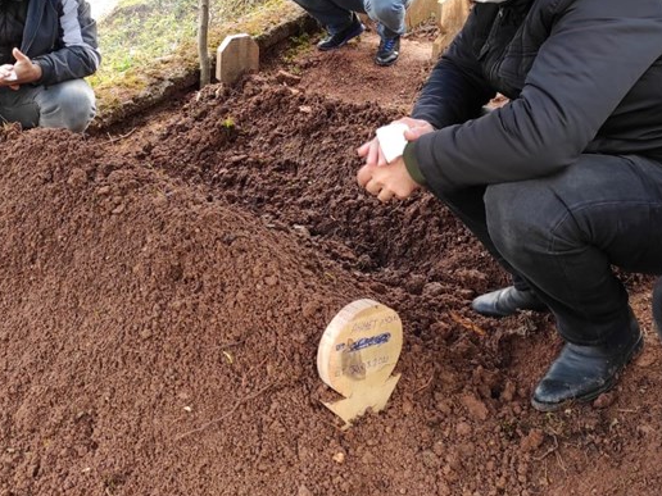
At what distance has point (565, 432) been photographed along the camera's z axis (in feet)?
6.40

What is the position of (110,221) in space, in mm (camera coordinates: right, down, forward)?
(-674, -89, 2356)

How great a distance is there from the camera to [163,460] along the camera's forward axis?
1.89 metres

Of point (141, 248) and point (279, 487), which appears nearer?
point (279, 487)

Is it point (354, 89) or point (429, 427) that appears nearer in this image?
point (429, 427)

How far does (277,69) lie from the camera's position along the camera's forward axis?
4.41 m

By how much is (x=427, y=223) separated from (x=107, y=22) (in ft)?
19.8

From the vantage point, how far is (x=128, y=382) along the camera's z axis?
203 centimetres

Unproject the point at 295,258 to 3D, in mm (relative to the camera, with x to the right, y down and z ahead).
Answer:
(-101, 26, 2237)

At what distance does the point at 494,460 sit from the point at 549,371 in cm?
29

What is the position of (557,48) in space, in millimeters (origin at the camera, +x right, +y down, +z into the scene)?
(538, -475, 1704)

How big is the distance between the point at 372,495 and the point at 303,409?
0.87ft

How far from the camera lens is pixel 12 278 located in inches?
91.6

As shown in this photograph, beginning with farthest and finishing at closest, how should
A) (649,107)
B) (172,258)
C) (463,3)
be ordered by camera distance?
1. (463,3)
2. (172,258)
3. (649,107)

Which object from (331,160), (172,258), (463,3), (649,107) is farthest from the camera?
(463,3)

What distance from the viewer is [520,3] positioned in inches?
75.9

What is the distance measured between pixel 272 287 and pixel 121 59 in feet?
14.9

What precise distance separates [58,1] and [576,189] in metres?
2.42

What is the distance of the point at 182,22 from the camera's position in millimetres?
6709

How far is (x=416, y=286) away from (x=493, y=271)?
0.30 metres

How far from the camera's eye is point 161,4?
765 centimetres

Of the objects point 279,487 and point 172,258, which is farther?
point 172,258

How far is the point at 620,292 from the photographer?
1.96 m
